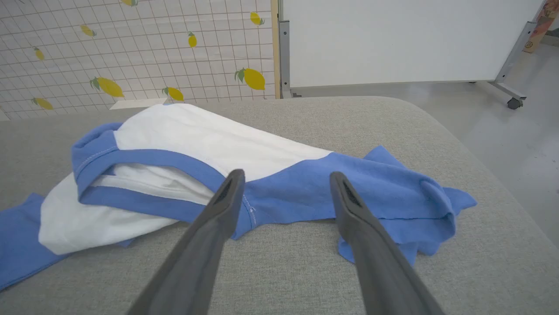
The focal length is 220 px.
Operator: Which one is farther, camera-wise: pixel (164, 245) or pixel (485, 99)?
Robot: Between pixel (164, 245) and pixel (485, 99), the greater distance from the camera belongs to pixel (485, 99).
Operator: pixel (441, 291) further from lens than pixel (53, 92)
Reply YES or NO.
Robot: NO
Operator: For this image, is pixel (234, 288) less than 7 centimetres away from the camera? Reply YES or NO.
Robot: NO
